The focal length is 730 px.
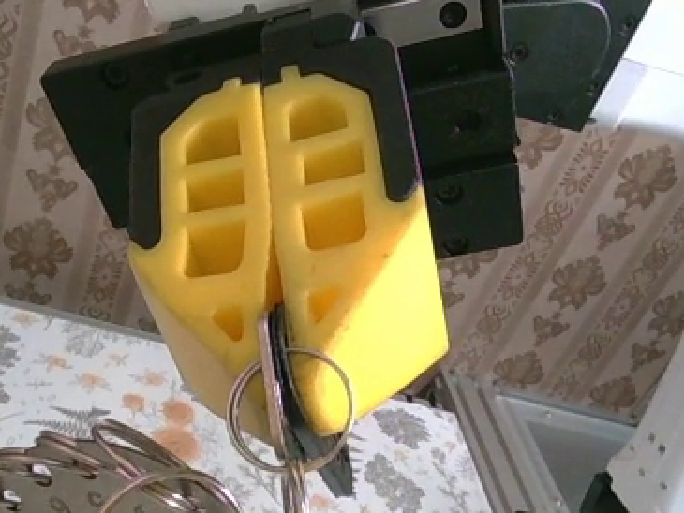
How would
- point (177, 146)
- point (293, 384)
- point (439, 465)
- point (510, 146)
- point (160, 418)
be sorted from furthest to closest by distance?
point (439, 465) > point (160, 418) > point (510, 146) > point (177, 146) > point (293, 384)

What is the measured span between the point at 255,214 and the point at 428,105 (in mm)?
64

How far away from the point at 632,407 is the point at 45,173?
2.474 feet

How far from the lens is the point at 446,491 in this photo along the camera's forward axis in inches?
26.84

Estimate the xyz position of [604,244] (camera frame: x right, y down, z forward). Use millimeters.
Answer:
(283, -12, 809)

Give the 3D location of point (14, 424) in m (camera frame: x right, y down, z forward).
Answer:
(-0.255, 0.130, 0.545)

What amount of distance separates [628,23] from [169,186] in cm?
19.5

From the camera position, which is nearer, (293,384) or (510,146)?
(293,384)

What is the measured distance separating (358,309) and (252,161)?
3.6 cm

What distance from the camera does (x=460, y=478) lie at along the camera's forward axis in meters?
0.706

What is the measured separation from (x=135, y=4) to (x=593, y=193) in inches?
19.05

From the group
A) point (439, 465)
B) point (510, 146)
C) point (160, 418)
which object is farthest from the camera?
point (439, 465)

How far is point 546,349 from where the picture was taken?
87.5 cm

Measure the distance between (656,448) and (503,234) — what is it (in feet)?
1.308

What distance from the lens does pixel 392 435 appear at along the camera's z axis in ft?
2.371

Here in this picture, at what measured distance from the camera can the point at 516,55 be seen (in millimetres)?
229

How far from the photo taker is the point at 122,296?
0.761m

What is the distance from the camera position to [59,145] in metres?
0.670

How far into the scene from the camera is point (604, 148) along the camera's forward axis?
2.462 ft

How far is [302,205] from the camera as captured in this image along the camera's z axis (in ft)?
0.398

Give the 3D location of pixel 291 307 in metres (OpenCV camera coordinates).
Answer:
(-0.008, 0.008, 0.111)

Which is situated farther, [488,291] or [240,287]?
[488,291]
